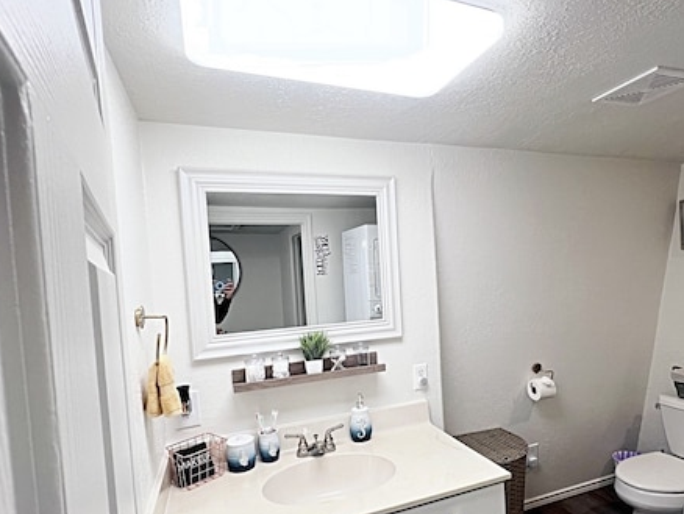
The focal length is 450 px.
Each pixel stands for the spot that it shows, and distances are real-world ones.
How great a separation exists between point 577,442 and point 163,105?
9.00 ft

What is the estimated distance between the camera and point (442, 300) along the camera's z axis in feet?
7.23

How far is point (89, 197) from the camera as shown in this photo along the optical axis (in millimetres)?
414

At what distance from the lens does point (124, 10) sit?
3.67 ft

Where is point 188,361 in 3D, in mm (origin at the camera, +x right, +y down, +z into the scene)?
(-592, 412, 1742)

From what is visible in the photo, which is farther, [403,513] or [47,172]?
[403,513]

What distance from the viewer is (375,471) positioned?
1.62 meters

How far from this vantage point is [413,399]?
78.3 inches

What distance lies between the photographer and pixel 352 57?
141 centimetres

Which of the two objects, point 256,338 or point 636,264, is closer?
point 256,338

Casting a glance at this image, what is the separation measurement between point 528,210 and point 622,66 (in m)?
1.04

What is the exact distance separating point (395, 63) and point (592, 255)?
5.84 ft

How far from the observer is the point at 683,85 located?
1568 millimetres

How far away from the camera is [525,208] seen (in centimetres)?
240

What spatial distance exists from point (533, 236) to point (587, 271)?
17.7 inches

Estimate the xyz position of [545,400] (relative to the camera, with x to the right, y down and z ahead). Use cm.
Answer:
(116, 82, 242)

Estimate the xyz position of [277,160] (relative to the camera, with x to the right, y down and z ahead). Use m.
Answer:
(-0.26, -0.39, 1.91)

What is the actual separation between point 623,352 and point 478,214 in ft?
4.43

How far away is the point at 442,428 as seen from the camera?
2009mm

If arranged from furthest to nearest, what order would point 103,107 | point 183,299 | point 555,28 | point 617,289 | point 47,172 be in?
1. point 617,289
2. point 183,299
3. point 555,28
4. point 103,107
5. point 47,172

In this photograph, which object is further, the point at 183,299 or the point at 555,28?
the point at 183,299

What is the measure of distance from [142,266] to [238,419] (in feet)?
2.28

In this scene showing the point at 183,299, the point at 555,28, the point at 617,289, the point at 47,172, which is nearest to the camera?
the point at 47,172
